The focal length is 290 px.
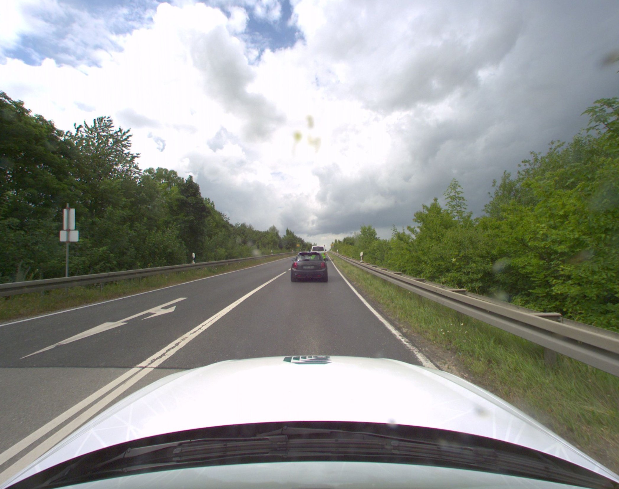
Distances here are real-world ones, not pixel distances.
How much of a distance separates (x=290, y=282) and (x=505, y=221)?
8.77m

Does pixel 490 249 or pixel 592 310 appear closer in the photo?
pixel 592 310

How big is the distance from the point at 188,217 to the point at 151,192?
24.9ft

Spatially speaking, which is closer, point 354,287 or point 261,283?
point 354,287

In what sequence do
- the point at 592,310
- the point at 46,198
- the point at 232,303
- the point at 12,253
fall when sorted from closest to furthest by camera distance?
the point at 592,310 < the point at 232,303 < the point at 12,253 < the point at 46,198

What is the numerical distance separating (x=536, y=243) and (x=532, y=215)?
551 millimetres

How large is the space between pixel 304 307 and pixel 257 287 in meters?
4.13

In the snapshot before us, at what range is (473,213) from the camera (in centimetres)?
1161

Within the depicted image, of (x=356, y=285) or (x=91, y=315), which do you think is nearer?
(x=91, y=315)

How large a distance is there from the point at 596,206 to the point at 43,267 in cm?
1399

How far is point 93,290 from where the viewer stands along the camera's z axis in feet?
31.4

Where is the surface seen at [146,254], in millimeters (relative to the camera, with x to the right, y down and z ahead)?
(-8899, 521, 15323)

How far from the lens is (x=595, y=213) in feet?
12.4

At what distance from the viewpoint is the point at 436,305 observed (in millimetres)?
6417

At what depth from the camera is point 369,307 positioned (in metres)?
7.50

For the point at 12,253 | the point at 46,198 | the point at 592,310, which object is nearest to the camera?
the point at 592,310

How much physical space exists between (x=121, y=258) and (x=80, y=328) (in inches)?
362

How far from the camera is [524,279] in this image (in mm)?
6553

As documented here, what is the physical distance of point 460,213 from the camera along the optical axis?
1084 cm

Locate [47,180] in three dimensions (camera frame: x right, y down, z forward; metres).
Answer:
(-12.97, -3.11, 13.88)

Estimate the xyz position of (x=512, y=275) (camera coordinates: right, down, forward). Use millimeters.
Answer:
(5204, 794, 7460)

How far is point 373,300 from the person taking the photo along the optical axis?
8596 millimetres

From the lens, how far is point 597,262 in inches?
142
